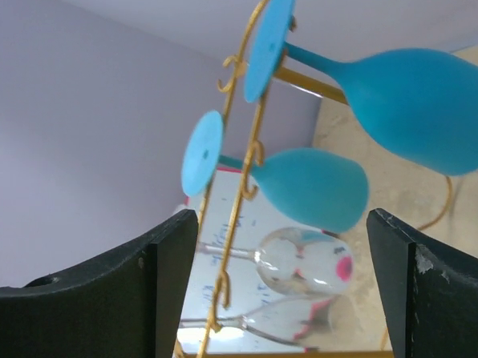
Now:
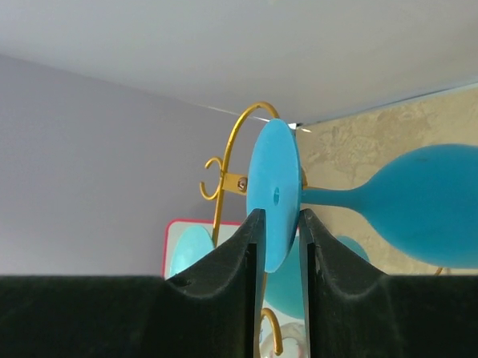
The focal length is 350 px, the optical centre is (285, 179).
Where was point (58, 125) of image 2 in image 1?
[104, 70]
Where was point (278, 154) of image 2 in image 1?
[276, 13]
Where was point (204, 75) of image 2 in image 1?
[236, 26]
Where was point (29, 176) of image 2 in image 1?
[75, 113]
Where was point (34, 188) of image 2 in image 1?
[78, 124]
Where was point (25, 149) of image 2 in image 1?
[74, 88]
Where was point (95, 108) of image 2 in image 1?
[138, 58]
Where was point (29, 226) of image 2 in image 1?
[72, 157]
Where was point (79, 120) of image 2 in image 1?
[123, 67]
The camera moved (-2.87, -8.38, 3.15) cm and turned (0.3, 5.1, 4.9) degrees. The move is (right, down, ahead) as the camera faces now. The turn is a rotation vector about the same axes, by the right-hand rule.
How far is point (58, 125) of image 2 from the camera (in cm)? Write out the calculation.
In image 1: (104, 70)
Lens distortion: small
With the camera's turn undone = (104, 70) rotated by (-0.3, -5.1, -4.9) degrees = (54, 84)
Disparity in y = 84 - 125 = -41 px
Pixels from centre = 84 - 179 = -95 px
Depth = (focal length × move down - pixels from centre × move ahead) / disparity = (350 × (-8.38) - (-95) × 3.15) / (-41) = (-2933 - (-299.25)) / (-41) = -2633.75 / (-41) = 64.2 cm
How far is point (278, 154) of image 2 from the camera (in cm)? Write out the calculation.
In image 1: (276, 13)
Lens distortion: small
With the camera's turn undone = (276, 13) rotated by (-0.3, -5.1, -4.9) degrees = (231, 17)
Disparity in y = 17 - 154 = -137 px
Pixels from centre = 17 - 179 = -162 px
Depth = (focal length × move down - pixels from centre × move ahead) / disparity = (350 × (-8.38) - (-162) × 3.15) / (-137) = (-2933 - (-510.3)) / (-137) = -2422.7 / (-137) = 17.7 cm
